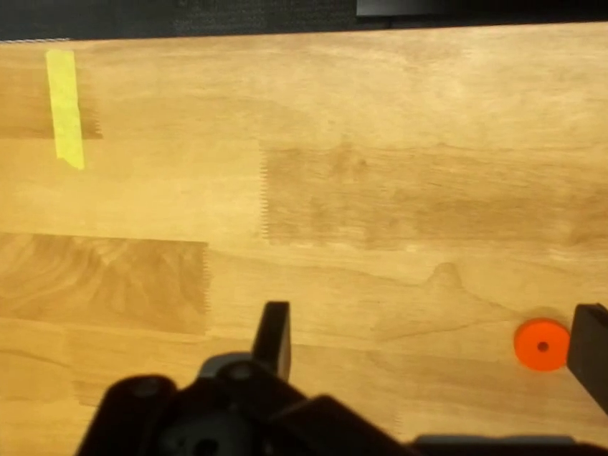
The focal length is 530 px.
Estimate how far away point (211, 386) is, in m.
0.114
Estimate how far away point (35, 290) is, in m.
0.465
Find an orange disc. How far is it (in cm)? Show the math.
Location: (540, 335)
Edges: (542, 318), (542, 371)
Apparent span = 371 - 318 = 53 px
Actual span ≈ 3.7 cm
Distance = focal length · actual span / apparent span = 530 · 3.7 / 53 = 37.0 cm
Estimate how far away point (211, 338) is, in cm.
42.9
